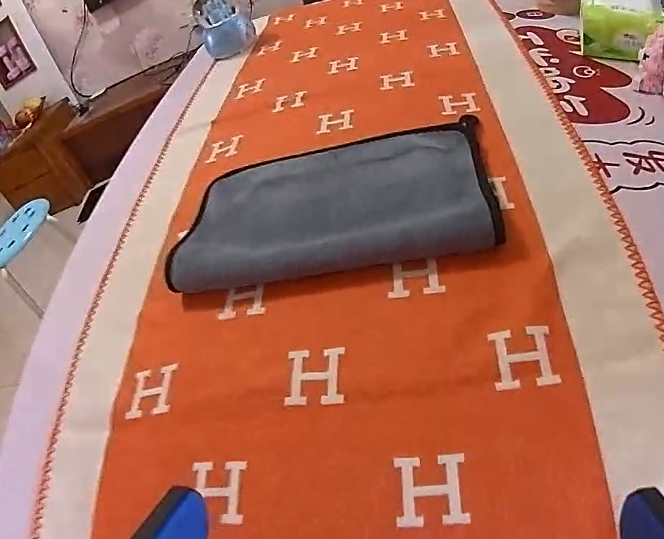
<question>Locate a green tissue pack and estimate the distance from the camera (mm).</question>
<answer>(621, 25), 515 millimetres</answer>
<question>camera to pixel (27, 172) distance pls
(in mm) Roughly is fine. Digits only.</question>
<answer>2252</answer>
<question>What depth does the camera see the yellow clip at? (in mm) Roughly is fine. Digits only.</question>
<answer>yellow clip not visible</answer>
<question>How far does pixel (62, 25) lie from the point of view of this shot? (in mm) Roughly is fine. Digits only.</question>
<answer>2143</answer>
